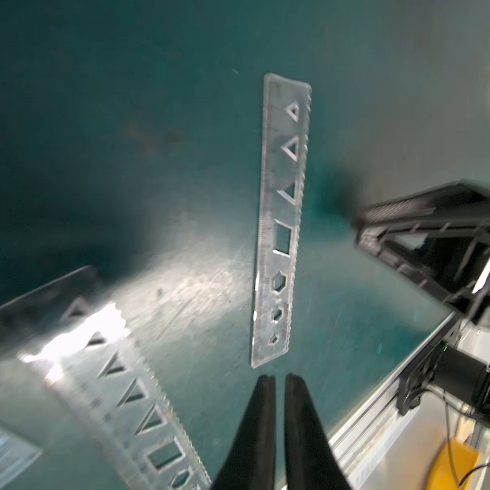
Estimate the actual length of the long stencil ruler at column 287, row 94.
approx. 15.9 cm

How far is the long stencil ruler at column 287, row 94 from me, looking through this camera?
approx. 14.4 cm

